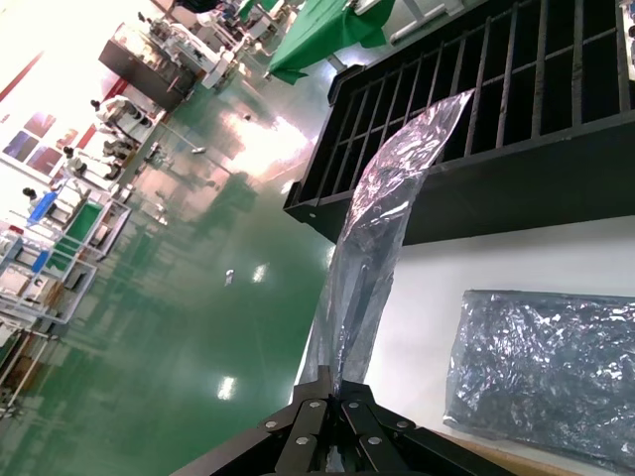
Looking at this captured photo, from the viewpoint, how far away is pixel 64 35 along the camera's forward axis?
644.0 cm

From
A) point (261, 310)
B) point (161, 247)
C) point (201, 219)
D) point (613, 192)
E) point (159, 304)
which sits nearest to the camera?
point (613, 192)

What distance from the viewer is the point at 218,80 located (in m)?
6.477

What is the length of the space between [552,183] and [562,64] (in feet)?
0.507

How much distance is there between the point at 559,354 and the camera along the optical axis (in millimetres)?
390

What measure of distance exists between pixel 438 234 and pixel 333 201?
0.533ft

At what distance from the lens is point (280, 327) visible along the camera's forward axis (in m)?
2.272

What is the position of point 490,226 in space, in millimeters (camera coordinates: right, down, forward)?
(236, -13, 521)

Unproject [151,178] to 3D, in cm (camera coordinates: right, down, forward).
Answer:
(-275.7, -96.4, 654.0)

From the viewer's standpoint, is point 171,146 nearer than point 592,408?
No

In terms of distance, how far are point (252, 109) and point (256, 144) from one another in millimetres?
894

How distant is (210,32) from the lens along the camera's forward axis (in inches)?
242.61

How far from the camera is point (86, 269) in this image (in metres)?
5.765

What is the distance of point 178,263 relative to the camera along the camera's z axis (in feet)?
12.659

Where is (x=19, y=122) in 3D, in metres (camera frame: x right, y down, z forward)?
(-4.737, -1.823, 6.169)

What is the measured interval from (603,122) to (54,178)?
7.658 m

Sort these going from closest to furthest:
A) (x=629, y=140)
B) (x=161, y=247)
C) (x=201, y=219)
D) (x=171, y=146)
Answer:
(x=629, y=140)
(x=201, y=219)
(x=161, y=247)
(x=171, y=146)

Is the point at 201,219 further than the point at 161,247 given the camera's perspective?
No

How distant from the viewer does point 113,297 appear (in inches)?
188.26

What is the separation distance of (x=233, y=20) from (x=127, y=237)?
358.9 centimetres

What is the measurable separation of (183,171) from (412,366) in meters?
5.412

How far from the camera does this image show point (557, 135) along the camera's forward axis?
0.369m

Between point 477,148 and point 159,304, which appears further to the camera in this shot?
point 159,304
